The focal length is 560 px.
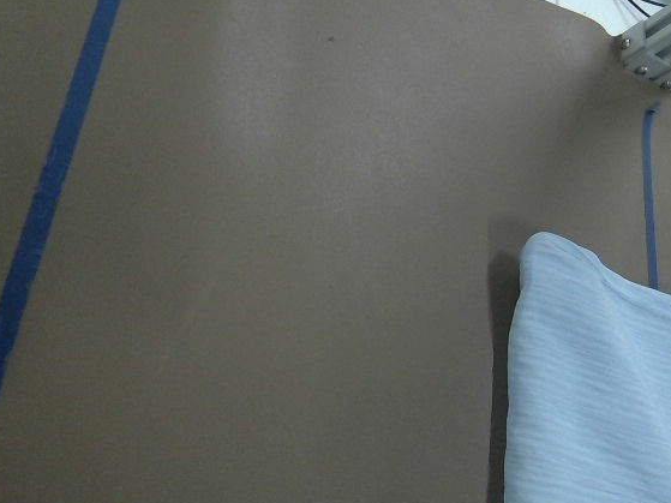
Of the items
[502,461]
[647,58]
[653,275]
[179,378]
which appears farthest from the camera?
[647,58]

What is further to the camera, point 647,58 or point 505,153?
point 647,58

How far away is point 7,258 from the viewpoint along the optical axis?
24.1 cm

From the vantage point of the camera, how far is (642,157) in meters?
0.44

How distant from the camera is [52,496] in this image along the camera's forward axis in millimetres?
224

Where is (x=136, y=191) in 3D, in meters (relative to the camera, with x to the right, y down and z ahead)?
(-0.095, -0.029, 0.270)

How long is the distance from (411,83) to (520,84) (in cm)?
9.7

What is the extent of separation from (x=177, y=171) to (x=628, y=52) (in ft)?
1.25

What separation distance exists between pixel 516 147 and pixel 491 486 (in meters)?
0.22

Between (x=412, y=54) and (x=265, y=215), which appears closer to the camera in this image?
(x=265, y=215)

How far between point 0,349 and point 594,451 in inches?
12.61

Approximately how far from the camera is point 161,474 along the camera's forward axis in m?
0.24

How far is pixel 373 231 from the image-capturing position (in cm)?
31.9

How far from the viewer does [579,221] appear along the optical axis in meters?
0.39

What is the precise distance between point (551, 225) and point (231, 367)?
24.1 cm

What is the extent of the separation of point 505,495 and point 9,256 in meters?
0.28

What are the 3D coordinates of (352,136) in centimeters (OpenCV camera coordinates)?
(1.0, -6.8, 33.1)

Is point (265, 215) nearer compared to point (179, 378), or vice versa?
point (179, 378)

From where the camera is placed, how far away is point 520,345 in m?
0.33

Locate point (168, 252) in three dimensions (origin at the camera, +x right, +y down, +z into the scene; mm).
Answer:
(-79, 1, 269)

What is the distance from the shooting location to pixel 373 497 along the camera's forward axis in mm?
277

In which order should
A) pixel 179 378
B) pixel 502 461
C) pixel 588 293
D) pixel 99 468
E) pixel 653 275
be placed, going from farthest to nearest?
pixel 653 275 → pixel 588 293 → pixel 502 461 → pixel 179 378 → pixel 99 468

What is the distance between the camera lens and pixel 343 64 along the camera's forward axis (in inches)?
13.49
